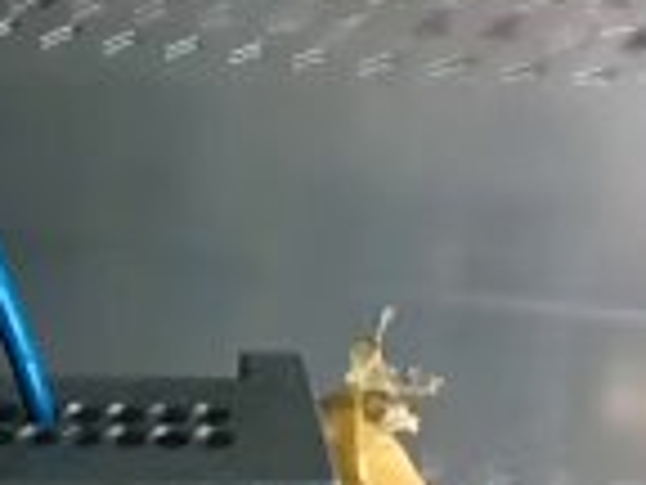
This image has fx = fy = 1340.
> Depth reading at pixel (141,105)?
0.419 m
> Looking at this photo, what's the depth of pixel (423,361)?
0.432 m
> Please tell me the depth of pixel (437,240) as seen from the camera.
0.425 m
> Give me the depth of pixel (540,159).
0.421 m
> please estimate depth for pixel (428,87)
0.417 m
